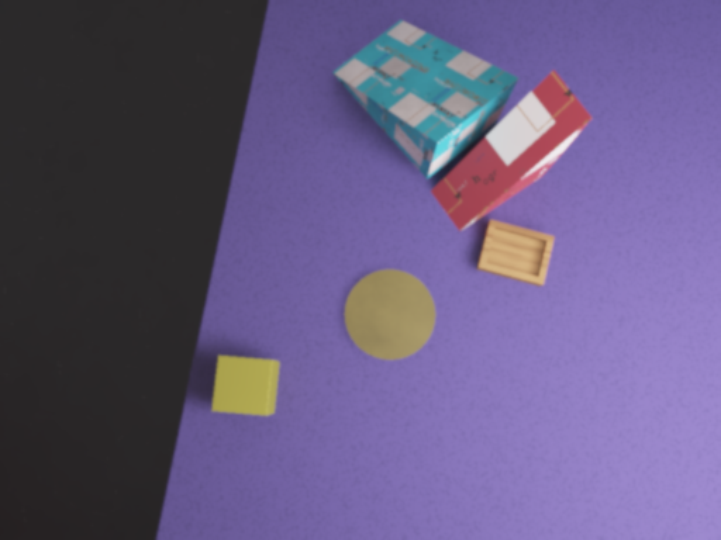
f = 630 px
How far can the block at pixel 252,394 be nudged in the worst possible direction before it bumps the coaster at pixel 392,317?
approx. 8.3 centimeters
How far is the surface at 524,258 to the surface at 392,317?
approx. 16.5 centimeters
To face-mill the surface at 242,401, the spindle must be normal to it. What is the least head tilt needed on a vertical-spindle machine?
approx. 0 deg
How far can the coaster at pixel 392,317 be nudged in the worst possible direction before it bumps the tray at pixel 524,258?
approx. 6.0 centimeters
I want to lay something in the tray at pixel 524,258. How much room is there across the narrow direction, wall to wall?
approx. 4.3 centimeters
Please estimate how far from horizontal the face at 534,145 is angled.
approx. 54 deg
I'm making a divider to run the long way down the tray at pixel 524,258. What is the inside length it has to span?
approx. 6.0 centimeters
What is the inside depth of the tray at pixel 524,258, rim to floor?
approx. 0.8 centimeters
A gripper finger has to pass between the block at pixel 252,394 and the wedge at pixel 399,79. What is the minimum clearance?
approx. 27.1 centimeters
